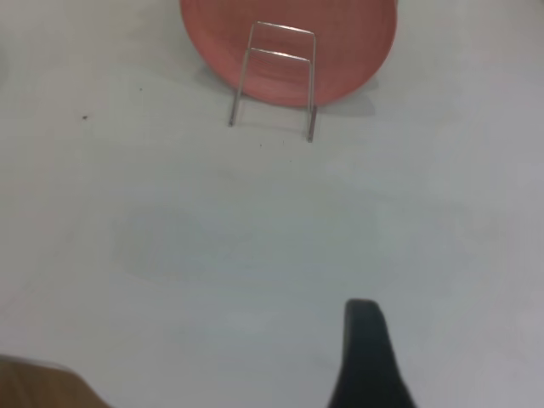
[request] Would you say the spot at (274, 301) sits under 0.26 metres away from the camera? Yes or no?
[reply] No.
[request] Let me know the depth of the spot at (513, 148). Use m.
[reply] Around 0.554 metres.
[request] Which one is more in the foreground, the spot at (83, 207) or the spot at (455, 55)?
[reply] The spot at (83, 207).
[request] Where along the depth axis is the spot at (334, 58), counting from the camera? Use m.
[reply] Around 0.529 metres.
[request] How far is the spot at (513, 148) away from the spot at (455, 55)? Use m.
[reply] Around 0.142 metres.
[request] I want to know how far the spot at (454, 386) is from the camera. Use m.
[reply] Around 0.421 metres.
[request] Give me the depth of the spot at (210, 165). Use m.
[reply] Around 0.518 metres.
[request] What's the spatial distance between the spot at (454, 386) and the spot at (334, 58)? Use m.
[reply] Around 0.327 metres.
